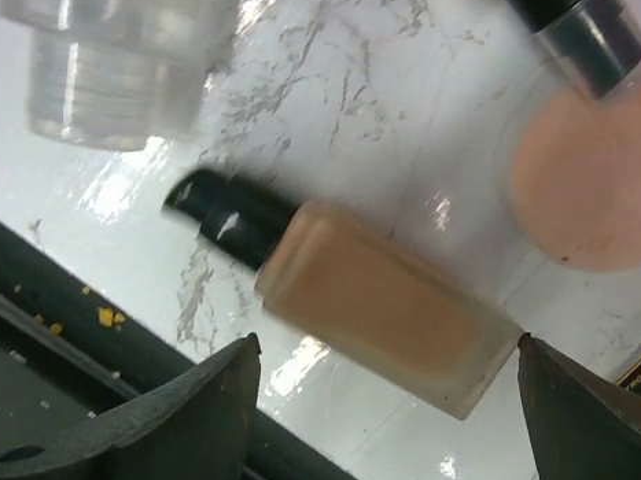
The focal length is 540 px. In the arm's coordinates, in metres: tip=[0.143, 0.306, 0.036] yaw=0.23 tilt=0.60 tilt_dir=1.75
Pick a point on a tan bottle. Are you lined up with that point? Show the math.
Tan bottle: pixel (343, 283)
Spot straight below the gripper: (387, 351)
Error right in the image ≈ -0.012 m
Error up in the image ≈ 0.020 m
Image right, in the arm's axes = (cos(yaw), sin(yaw)) = (cos(0.23), sin(0.23)) = (0.974, 0.228)
Image up, in the arm's axes = (-sin(yaw), cos(yaw)) = (-0.228, 0.974)
Move = error right × image right + error up × image up = -0.012 × (0.974, 0.228) + 0.020 × (-0.228, 0.974) = (-0.016, 0.017) m
Target = tip + move = (0.143, 0.306) + (-0.016, 0.017) = (0.127, 0.323) m
Distance to move = √((-0.016)² + 0.017²) = 0.023 m
Lined up (within 0.02 m)? 0.023 ≥ 0.02, so no
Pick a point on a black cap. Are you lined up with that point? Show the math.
Black cap: pixel (246, 217)
Spot straight below the gripper: (387, 351)
Error right in the image ≈ -0.039 m
Error up in the image ≈ 0.036 m
Image right, in the arm's axes = (cos(yaw), sin(yaw)) = (cos(0.23), sin(0.23)) = (0.974, 0.228)
Image up, in the arm's axes = (-sin(yaw), cos(yaw)) = (-0.228, 0.974)
Move = error right × image right + error up × image up = -0.039 × (0.974, 0.228) + 0.036 × (-0.228, 0.974) = (-0.046, 0.026) m
Target = tip + move = (0.143, 0.306) + (-0.046, 0.026) = (0.097, 0.332) m
Distance to move = √((-0.046)² + 0.026²) = 0.053 m
Lined up (within 0.02 m)? 0.053 ≥ 0.02, so no
